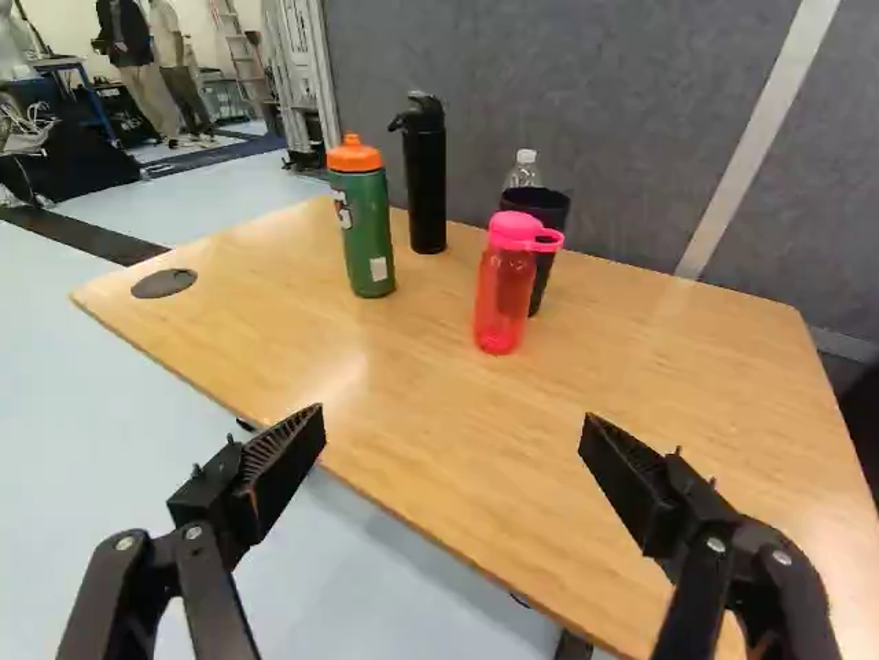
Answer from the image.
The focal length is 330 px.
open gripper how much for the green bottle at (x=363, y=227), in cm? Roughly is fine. 7 centimetres
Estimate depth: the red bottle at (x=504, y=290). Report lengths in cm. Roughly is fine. 37 centimetres
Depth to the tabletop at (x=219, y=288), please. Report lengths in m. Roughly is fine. 0.53 metres
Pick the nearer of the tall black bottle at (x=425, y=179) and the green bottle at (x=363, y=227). the green bottle
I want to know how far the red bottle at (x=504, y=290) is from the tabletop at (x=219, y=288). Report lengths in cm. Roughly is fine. 46 centimetres
